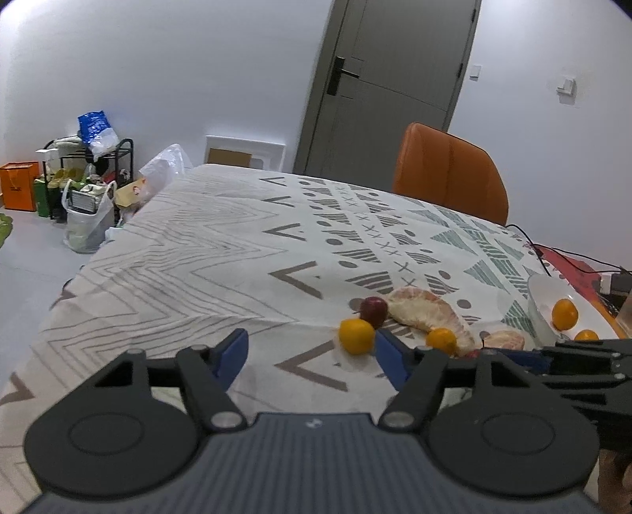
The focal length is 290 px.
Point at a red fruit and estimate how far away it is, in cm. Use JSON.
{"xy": [374, 307], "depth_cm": 21.4}
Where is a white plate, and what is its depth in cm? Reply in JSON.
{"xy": [545, 290], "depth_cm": 29.9}
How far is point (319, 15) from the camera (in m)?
1.161
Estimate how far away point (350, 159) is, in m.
1.661
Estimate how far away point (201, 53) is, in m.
1.206
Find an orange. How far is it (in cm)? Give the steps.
Pixel: (356, 334)
Edge pixels: (356, 318), (356, 354)
Span in the image = 354 - 318 = 36 px
Physical span ≈ 2.5 cm
Depth = focal length · physical span / span in the image = 290 · 2.5 / 36 = 20.1 cm
